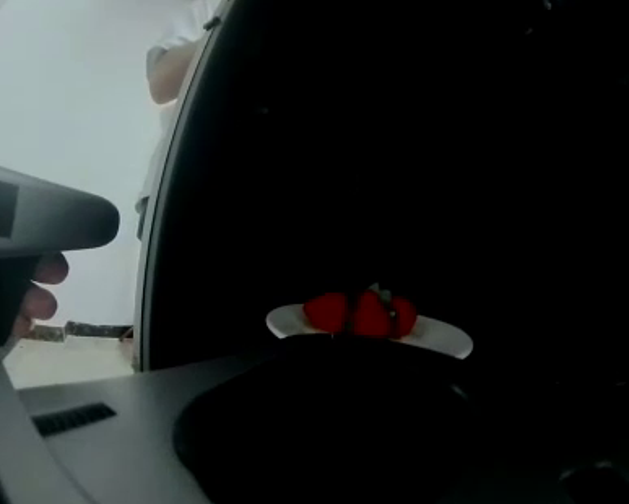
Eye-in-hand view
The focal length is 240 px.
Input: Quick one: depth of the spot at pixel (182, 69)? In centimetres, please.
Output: 34.0 centimetres
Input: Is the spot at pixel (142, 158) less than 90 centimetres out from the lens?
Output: no
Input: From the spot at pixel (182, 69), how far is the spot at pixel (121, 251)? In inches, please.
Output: 60.8 inches
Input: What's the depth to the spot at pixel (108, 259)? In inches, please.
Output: 54.3 inches
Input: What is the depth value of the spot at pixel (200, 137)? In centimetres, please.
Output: 16.7 centimetres
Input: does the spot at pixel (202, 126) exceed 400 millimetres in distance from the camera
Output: no
